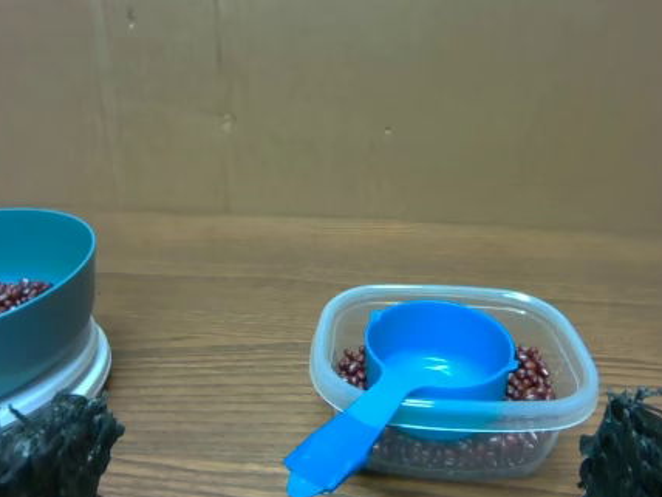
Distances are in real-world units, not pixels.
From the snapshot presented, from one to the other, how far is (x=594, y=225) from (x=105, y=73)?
2.025ft

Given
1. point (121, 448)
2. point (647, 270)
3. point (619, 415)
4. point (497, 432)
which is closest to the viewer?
point (619, 415)

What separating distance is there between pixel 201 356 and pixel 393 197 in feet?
1.06

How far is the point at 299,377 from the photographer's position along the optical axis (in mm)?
375

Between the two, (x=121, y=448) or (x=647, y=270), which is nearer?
(x=121, y=448)

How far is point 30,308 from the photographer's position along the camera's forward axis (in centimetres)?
27.8

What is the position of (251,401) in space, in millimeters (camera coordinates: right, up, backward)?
(-55, -106, -353)

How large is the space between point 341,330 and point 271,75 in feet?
1.17

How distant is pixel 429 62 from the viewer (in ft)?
1.80

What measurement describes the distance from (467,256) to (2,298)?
1.397ft

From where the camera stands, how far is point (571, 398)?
254 mm

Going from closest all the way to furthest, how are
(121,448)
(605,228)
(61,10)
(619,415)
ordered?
(619,415)
(121,448)
(61,10)
(605,228)

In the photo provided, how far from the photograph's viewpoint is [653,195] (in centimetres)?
58.7

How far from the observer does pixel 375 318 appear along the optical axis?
1.031ft

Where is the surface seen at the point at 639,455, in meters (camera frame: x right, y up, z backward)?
(0.051, -0.034, -0.080)

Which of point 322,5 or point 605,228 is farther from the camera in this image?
point 605,228

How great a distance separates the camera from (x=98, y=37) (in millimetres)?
572

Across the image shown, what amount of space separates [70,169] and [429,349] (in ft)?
1.74

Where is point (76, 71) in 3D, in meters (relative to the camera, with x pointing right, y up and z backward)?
(-0.295, 0.205, -0.592)

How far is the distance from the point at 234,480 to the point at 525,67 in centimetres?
49.5

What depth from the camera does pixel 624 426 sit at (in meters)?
0.09

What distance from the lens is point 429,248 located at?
0.56 m

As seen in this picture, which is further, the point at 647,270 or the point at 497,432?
the point at 647,270
